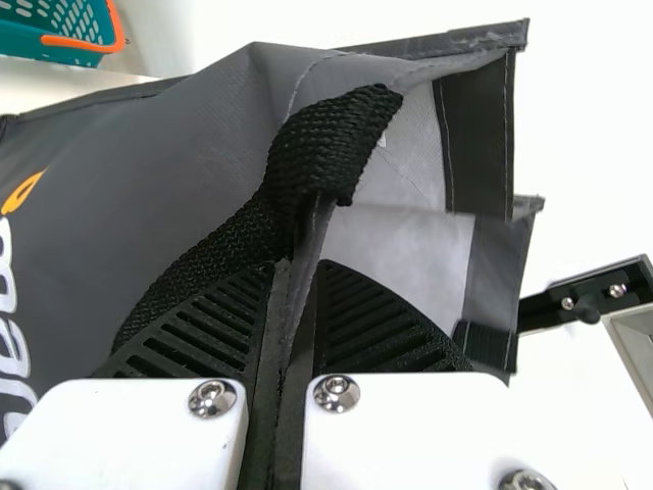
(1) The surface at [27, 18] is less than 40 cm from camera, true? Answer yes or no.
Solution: No.
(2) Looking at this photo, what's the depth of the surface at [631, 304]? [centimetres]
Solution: 35.4
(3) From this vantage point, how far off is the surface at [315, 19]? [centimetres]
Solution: 55.3
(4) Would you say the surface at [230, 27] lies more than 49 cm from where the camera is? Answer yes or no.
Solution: Yes.
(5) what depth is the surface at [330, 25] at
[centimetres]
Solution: 54.1
